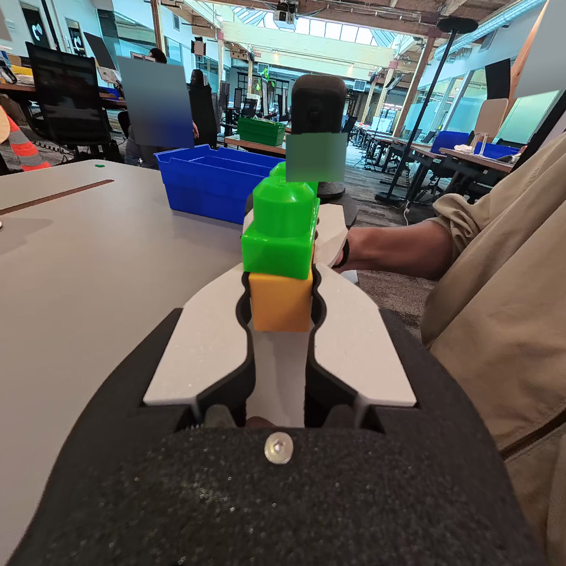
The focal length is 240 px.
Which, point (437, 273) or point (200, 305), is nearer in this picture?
point (200, 305)

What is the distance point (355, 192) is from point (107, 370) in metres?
4.093

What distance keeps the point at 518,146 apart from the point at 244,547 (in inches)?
170.44

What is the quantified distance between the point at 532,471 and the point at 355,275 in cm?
27.7

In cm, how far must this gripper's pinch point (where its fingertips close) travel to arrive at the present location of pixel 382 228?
26.6

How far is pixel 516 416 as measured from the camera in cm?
24.2

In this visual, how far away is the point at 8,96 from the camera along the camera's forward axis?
1.829m

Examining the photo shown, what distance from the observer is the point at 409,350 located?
0.248ft

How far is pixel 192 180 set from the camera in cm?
44.1

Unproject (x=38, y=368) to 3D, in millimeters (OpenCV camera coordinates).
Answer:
(-203, 71, 197)

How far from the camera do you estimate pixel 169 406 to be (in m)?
0.061

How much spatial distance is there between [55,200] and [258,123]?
1443 millimetres

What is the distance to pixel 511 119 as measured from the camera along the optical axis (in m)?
3.554

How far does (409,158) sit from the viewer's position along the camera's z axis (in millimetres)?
3503

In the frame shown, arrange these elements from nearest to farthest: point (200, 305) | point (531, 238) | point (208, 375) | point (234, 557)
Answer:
point (234, 557)
point (208, 375)
point (200, 305)
point (531, 238)

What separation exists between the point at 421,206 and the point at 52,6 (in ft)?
24.662

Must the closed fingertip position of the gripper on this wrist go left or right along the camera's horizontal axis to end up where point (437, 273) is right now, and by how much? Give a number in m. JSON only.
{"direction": "right", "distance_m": 0.262}

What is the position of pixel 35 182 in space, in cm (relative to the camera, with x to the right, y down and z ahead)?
(-52.7, -21.5, 50.7)

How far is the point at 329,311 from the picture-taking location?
0.091 metres

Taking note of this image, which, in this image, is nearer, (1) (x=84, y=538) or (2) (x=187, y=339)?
(1) (x=84, y=538)

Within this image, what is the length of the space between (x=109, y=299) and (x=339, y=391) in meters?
0.296

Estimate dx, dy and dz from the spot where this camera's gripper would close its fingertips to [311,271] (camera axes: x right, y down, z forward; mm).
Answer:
(16, 4, -23)

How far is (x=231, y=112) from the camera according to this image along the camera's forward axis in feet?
14.557

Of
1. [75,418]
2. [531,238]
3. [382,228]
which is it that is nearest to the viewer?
[75,418]

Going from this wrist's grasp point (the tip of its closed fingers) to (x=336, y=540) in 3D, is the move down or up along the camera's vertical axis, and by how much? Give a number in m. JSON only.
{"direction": "down", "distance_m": 0.051}

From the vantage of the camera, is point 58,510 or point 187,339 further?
point 187,339

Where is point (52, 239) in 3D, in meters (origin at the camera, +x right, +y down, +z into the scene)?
(-0.339, -0.064, 0.348)
